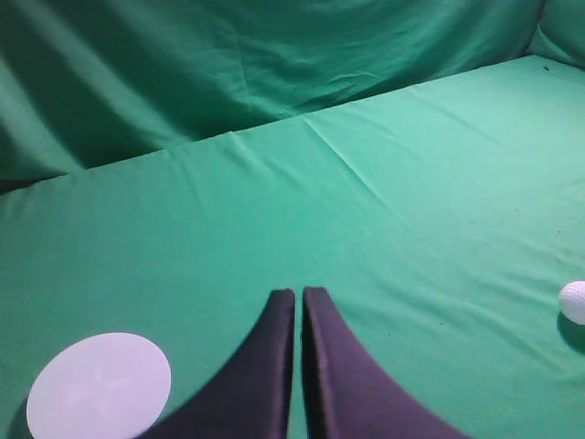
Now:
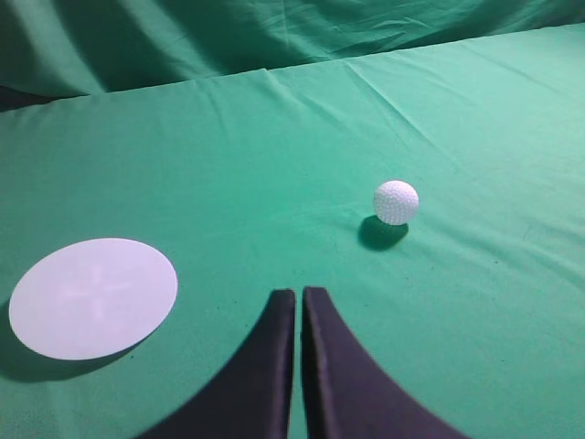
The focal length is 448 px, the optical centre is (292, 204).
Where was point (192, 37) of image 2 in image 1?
[161, 110]
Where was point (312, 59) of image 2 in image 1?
[274, 117]
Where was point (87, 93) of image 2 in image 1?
[66, 172]
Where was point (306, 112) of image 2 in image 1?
[272, 178]
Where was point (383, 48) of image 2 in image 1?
[337, 99]
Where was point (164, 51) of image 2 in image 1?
[136, 125]
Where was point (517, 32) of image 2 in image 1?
[458, 74]
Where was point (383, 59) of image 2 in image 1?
[338, 114]
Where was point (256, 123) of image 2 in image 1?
[227, 193]
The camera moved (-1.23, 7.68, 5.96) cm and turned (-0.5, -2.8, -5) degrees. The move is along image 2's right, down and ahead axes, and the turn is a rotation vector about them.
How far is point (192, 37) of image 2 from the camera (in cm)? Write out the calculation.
Same point in image 1: (161, 110)
Lens distortion: small
With the camera's turn undone = (161, 110) rotated by (0.5, 2.8, 5) degrees = (193, 97)
Parallax in y = 97 - 37 = 60 px
Pixels from centre = 97 - 204 = -107 px
Depth = (focal length * move down - pixels from centre * move ahead) / parallax = (448 * 7.68 - (-107) * 5.96) / 60 = (3440.64 - (-637.72)) / 60 = 4078.36 / 60 = 68.0 cm
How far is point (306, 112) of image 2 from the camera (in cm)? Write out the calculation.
Same point in image 1: (272, 178)
Lens distortion: small
With the camera's turn undone = (272, 178) rotated by (0.5, 2.8, 5) degrees = (296, 173)
Parallax in y = 173 - 112 = 61 px
Pixels from centre = 173 - 204 = -31 px
Depth = (focal length * move down - pixels from centre * move ahead) / parallax = (448 * 7.68 - (-31) * 5.96) / 61 = (3440.64 - (-184.76)) / 61 = 3625.4 / 61 = 59.4 cm
